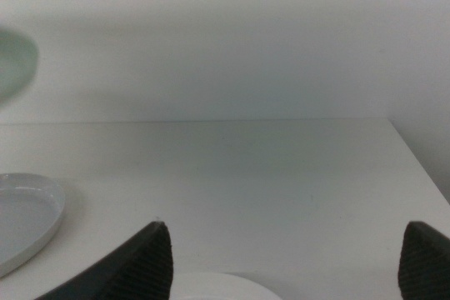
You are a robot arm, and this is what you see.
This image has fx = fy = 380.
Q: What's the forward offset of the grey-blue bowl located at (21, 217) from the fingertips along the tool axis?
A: Approximately 25.0cm.
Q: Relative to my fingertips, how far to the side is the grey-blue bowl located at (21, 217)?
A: It comes to 26.8cm left.
